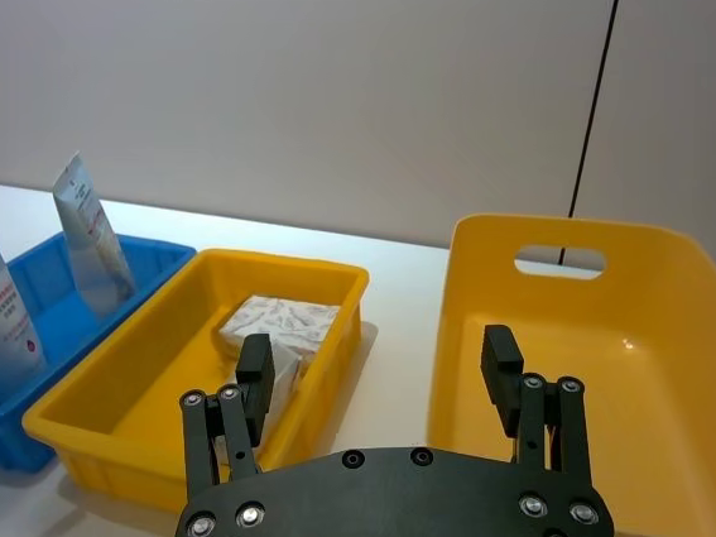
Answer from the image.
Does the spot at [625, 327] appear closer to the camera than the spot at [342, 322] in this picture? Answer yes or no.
No.
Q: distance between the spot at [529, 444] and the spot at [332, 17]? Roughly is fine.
I'd say 0.48 metres.
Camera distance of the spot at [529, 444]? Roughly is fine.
Somewhere near 0.14 metres.
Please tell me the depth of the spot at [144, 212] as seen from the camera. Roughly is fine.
About 0.72 metres.
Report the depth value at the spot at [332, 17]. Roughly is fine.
Close to 0.50 metres.
